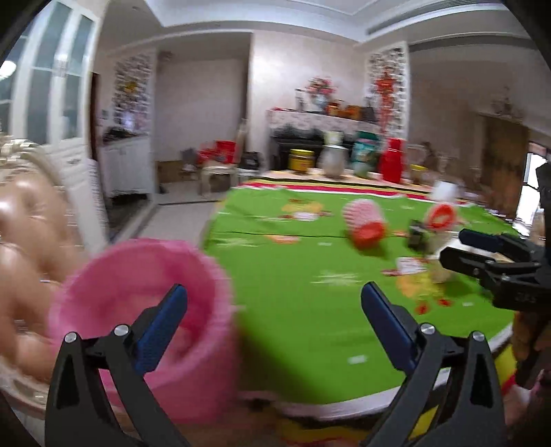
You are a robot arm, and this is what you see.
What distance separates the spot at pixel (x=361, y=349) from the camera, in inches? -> 7.2 in
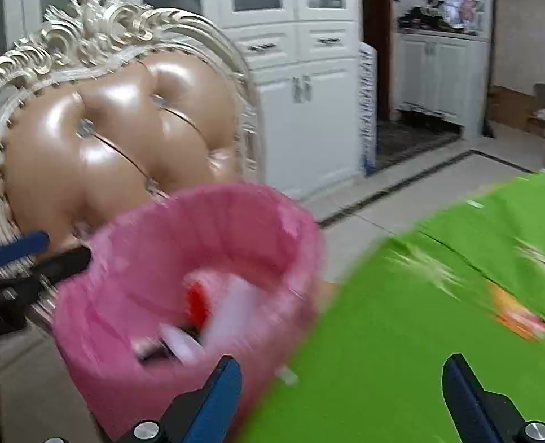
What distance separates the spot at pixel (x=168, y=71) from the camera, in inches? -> 19.5 in
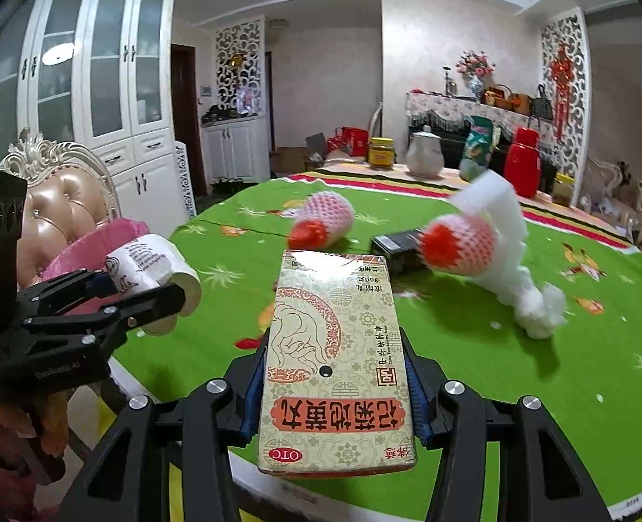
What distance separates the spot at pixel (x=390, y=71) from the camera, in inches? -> 86.8 in
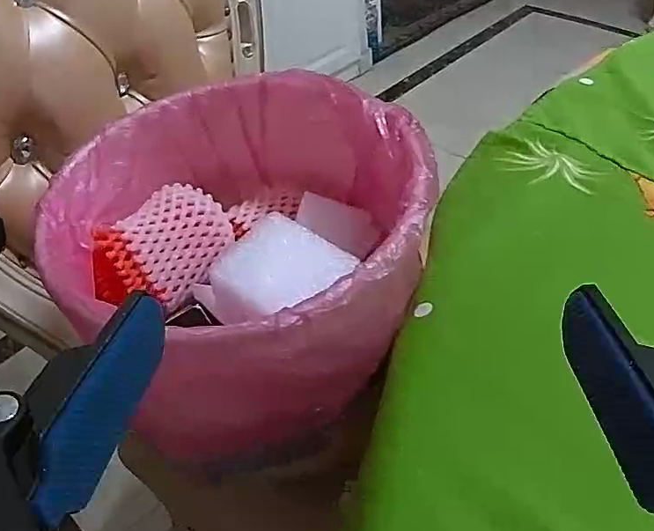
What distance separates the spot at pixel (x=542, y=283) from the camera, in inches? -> 10.7 in
